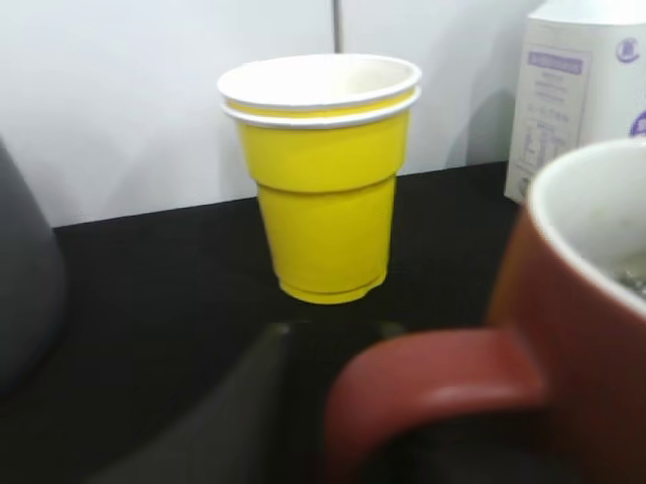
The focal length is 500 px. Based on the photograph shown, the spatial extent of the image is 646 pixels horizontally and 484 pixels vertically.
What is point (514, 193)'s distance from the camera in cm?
25.6

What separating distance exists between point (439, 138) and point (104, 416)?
0.22 meters

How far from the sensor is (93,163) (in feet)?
0.83

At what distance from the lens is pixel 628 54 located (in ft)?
0.64

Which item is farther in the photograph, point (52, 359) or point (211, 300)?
point (211, 300)

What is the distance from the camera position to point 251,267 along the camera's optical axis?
211 mm

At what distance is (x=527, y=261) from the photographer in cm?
7.8

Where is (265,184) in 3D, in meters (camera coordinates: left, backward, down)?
(0.020, -0.169, -0.014)

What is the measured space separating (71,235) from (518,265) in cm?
22.9

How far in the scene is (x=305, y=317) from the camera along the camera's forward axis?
18.1cm

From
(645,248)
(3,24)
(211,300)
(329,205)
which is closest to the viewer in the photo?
(645,248)

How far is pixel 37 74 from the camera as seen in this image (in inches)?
9.07

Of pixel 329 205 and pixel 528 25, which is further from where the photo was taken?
pixel 528 25

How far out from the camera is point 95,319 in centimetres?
18.5

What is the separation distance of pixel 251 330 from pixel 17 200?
8.8cm

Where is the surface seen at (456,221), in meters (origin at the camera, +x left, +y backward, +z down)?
(-0.065, -0.240, -0.002)

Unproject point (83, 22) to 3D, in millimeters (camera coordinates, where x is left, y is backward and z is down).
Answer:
(108, -225, -91)

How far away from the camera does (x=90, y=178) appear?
0.26 metres

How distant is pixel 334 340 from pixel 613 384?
0.11m

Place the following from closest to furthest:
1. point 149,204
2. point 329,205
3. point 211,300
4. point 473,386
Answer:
point 473,386 < point 329,205 < point 211,300 < point 149,204

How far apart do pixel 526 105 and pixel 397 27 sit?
7.7 centimetres

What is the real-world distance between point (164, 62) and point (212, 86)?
25 millimetres

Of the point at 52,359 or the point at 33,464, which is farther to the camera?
the point at 52,359
